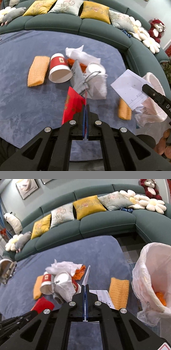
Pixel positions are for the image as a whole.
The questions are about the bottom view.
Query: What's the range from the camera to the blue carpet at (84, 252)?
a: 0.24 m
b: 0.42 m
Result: b
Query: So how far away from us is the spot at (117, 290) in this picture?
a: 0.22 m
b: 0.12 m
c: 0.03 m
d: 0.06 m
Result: a
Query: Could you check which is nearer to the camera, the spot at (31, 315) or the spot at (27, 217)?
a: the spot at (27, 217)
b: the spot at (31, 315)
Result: b
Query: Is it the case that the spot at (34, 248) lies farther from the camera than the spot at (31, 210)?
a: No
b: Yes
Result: a
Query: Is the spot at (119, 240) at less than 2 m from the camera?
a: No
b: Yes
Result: b
